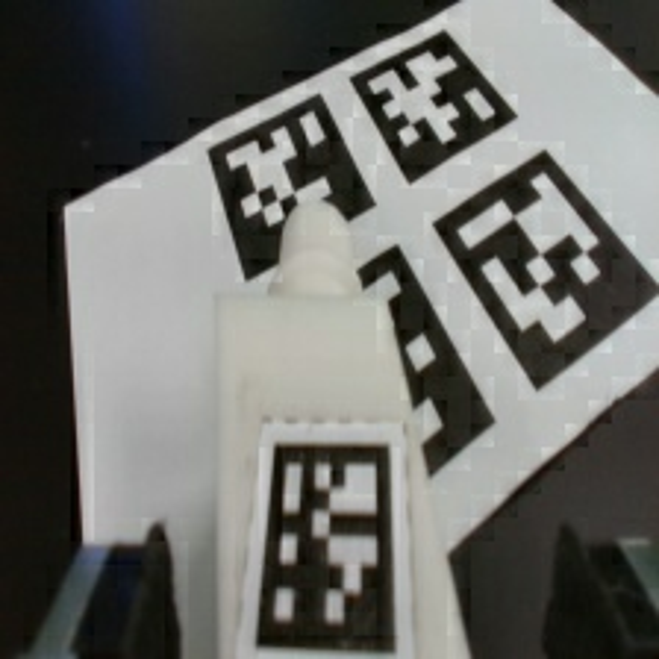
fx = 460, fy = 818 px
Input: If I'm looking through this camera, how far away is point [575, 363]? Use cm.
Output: Around 12.7 cm.
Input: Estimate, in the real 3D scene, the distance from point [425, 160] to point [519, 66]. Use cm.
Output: It's about 5.5 cm.
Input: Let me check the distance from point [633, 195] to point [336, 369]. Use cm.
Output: About 12.4 cm, straight-line.
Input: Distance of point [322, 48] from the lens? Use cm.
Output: About 20.9 cm.
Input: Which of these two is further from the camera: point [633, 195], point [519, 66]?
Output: Farther: point [519, 66]
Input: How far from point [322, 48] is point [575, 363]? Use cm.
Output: Straight line: 13.3 cm.
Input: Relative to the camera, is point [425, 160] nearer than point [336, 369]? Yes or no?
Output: No
